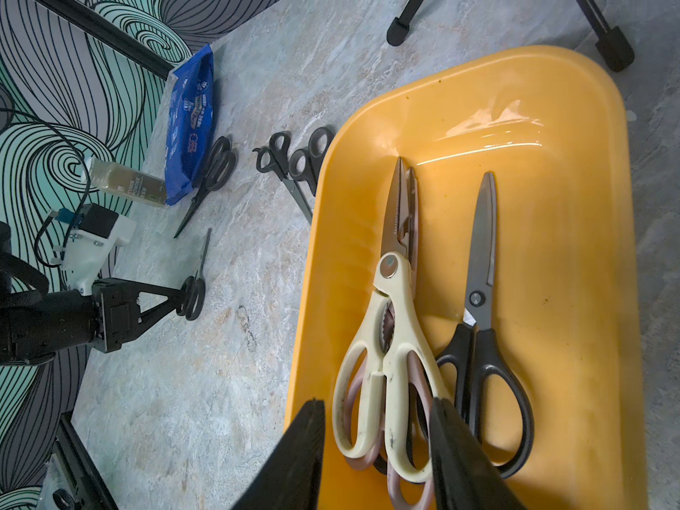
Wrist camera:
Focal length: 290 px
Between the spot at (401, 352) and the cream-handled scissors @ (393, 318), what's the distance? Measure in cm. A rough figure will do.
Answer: 2 cm
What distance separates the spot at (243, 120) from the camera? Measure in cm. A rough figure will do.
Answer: 42 cm
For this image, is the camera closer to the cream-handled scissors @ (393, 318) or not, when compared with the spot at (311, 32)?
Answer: Yep
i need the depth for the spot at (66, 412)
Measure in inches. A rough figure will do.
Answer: 25 in
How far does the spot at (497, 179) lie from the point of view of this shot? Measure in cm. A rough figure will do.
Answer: 18 cm
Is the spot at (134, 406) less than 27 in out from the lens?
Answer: Yep
